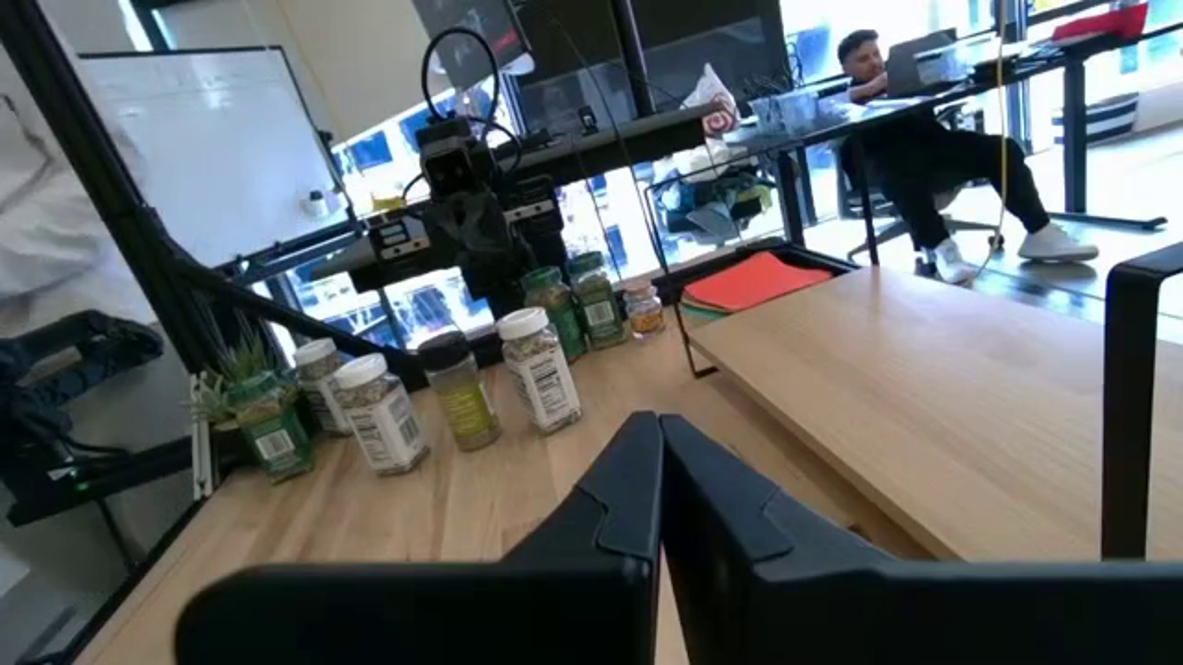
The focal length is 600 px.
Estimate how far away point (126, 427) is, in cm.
79.8
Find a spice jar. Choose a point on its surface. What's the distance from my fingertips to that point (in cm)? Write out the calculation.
Where the fingertips would meet: at (660, 436), depth: about 10.9 cm
Spice jar: at (376, 403), depth: about 52.3 cm
Ahead = object depth - fingertip depth = 52.3 - 10.9 = 41.4 cm
Right of the fingertips: about -20.9 cm
Down from the fingertips: about 4.2 cm
Straight-line distance = sqrt(ahead^2 + right^2 + down^2) = sqrt(41.4^2 + (-20.9)^2 + 4.2^2) = 46.6 cm
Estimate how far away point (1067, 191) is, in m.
2.76
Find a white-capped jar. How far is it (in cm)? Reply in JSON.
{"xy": [318, 359], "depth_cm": 64.9}
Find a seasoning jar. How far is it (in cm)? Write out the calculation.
Pixel: (536, 362)
Edges: (518, 310), (558, 427)
Apparent span = sqrt((558 - 518)^2 + (427 - 310)^2) = 124 px
Physical span: about 11.1 cm
Distance = focal length * physical span / apparent span = 600 * 11.1 / 124 = 53.7 cm
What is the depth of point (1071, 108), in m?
2.59
